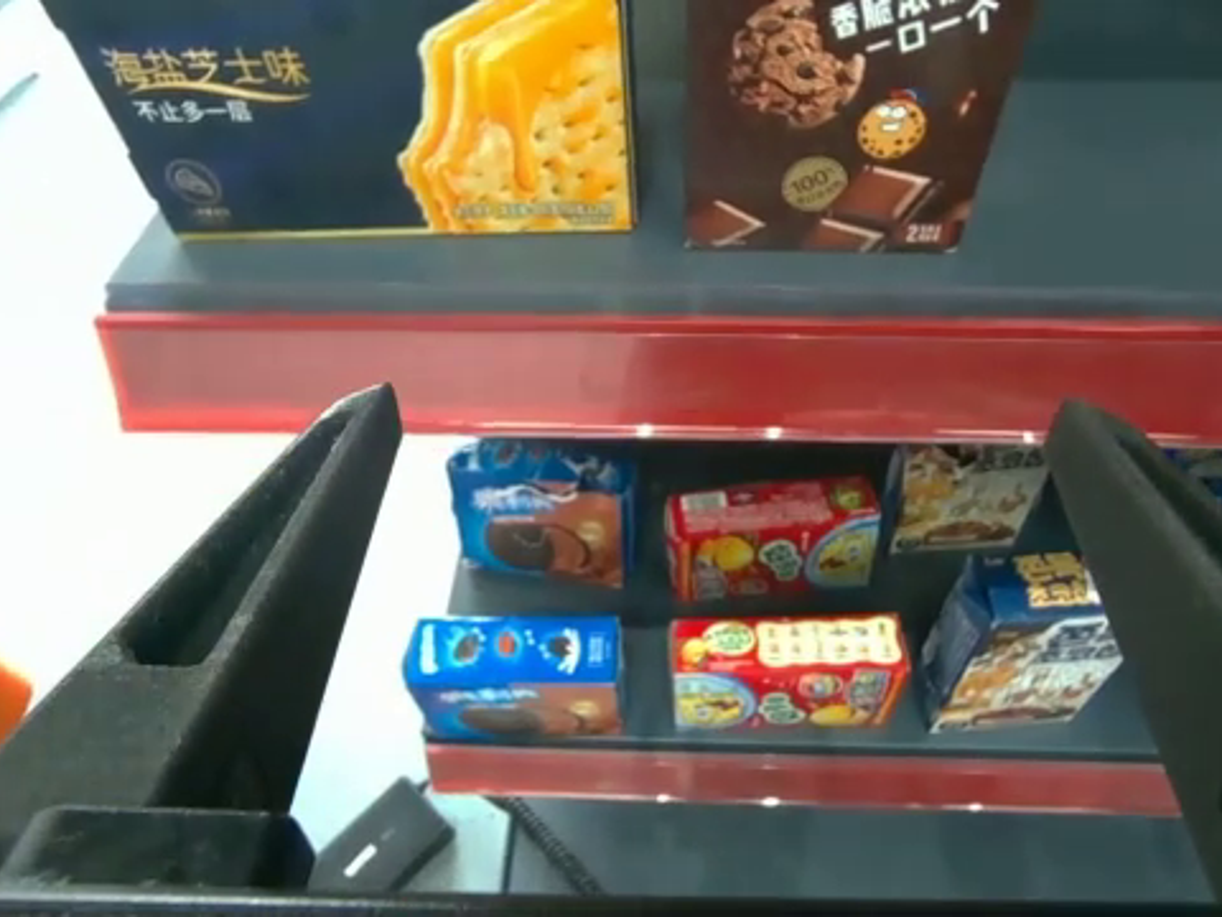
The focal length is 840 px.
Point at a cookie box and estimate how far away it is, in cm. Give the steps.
Position in the image: (851, 115)
Edges: (691, 126), (996, 126)
Span in pixels = 996 - 691 = 305 px
Actual span: about 8.6 cm
Depth = focal length * actual span / span in pixels = 840 * 8.6 / 305 = 23.7 cm
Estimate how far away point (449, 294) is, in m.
0.26
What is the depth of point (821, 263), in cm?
26.7
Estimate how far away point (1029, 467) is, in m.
0.58
